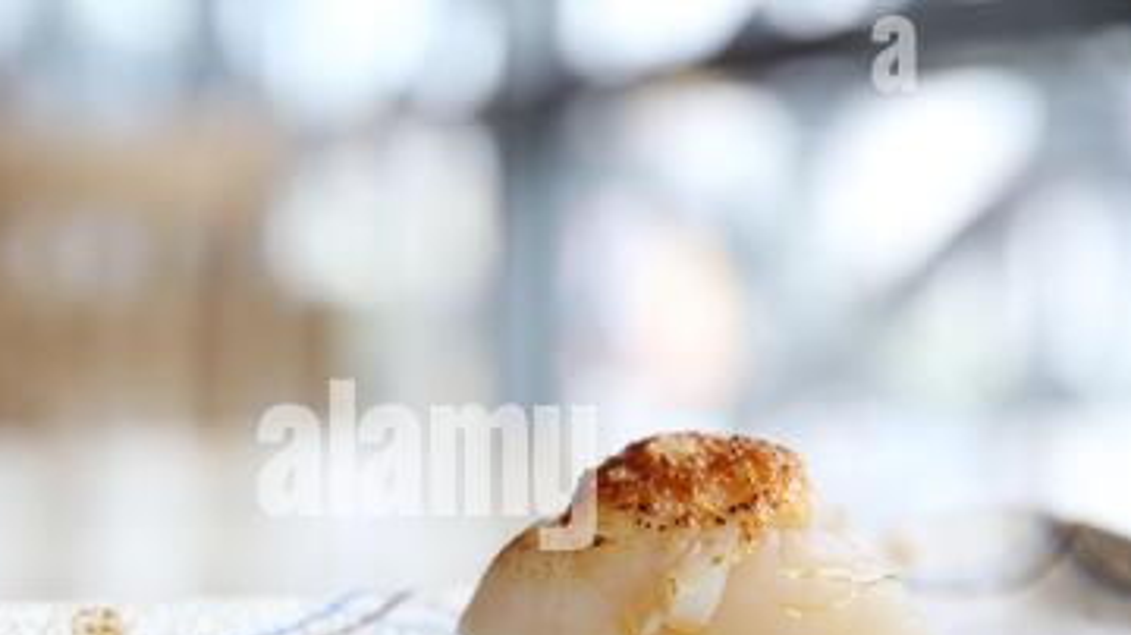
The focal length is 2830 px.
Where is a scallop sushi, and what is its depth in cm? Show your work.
Position in the image: (695, 592)
Opposite edges: (482, 586), (909, 598)
Apparent span = √((909 - 482)² + (598 - 586)²) = 427 px
Real span ≈ 5.5 cm
Depth = focal length · real span / apparent span = 2830 · 5.5 / 427 = 36.5 cm
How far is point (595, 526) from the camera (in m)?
0.367
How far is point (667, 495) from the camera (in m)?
0.364
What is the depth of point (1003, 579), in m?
0.439
